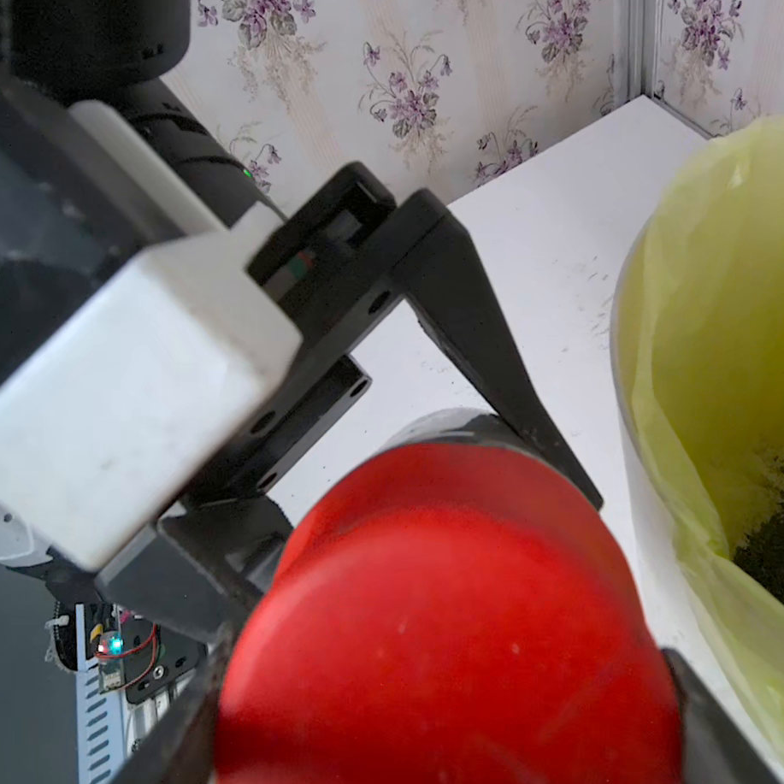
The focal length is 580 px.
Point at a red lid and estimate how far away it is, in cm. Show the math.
Location: (451, 698)
Edge pixels: (234, 655), (661, 655)
Span in the image = 661 − 234 = 427 px
Real span ≈ 5.7 cm
Depth = focal length × real span / span in the image = 580 × 5.7 / 427 = 7.7 cm
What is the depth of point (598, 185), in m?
0.723
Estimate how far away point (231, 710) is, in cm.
7.4
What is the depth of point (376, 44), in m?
0.655
